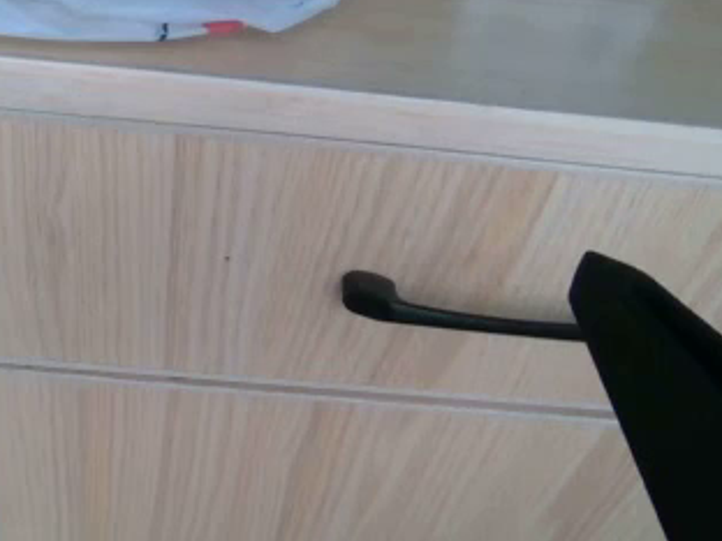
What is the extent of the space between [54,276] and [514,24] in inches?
8.45

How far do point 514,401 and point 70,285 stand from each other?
0.233 m

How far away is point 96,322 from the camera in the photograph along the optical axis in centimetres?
33.0

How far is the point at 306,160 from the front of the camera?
0.923 ft

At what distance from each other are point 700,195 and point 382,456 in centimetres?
19.2

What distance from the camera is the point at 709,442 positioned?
0.326 feet

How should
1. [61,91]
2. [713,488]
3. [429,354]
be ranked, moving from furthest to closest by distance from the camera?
1. [429,354]
2. [61,91]
3. [713,488]

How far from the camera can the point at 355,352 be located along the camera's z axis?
364 mm

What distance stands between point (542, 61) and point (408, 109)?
0.200ft

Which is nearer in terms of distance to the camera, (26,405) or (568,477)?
(26,405)

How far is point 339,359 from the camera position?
36.7 centimetres

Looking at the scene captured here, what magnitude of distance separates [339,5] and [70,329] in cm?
18.5

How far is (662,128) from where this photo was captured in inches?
11.47

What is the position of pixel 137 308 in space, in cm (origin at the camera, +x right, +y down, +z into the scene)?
(-10.2, 1.8, 32.7)

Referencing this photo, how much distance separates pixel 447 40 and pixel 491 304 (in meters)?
0.118

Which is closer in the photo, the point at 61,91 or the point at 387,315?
the point at 61,91

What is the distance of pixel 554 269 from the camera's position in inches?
13.29

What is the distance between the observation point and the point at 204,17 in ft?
0.780

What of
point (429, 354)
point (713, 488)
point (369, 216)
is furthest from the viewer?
point (429, 354)

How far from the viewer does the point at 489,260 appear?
32.9 cm

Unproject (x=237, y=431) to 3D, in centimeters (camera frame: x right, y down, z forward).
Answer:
(-6.4, 8.2, 37.1)

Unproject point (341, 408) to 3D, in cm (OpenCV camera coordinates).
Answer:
(-1.2, 7.0, 37.5)

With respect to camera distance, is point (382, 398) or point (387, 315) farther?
point (382, 398)
